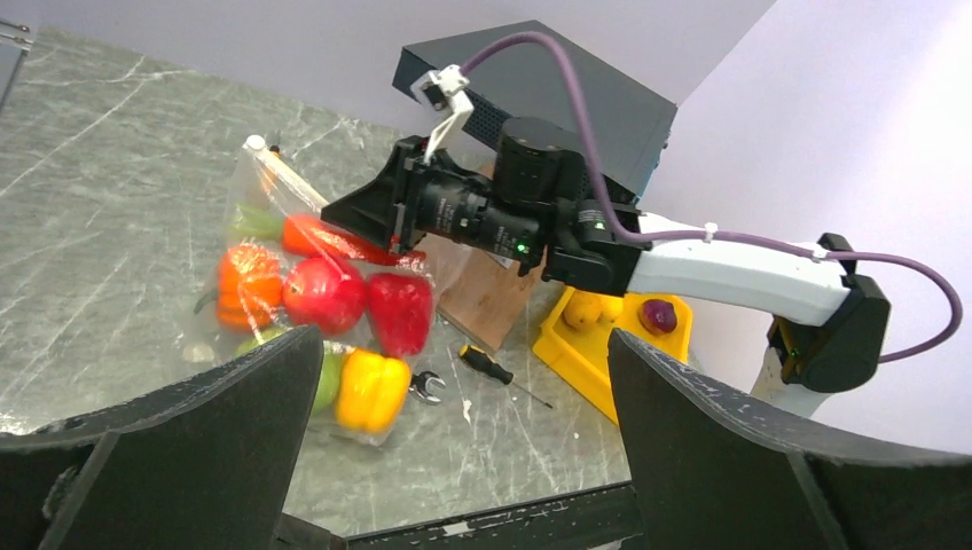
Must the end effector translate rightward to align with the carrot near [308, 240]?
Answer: No
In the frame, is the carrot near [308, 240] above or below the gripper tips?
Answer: Above
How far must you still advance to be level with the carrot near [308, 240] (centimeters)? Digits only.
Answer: 25.0
